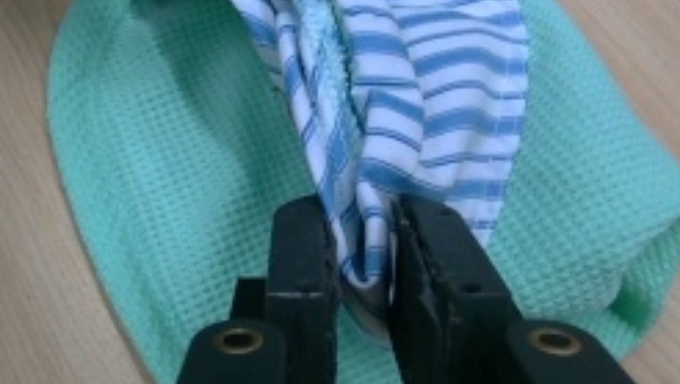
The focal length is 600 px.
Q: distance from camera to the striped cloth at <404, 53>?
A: 10.5 centimeters
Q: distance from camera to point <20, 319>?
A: 13.0 centimeters
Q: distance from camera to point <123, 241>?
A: 14.1 centimeters
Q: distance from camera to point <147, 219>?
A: 14.4 centimeters
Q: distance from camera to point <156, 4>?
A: 17.0 centimeters
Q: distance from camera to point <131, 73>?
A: 16.1 centimeters
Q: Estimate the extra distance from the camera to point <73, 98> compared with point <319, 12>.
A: 4.9 centimeters
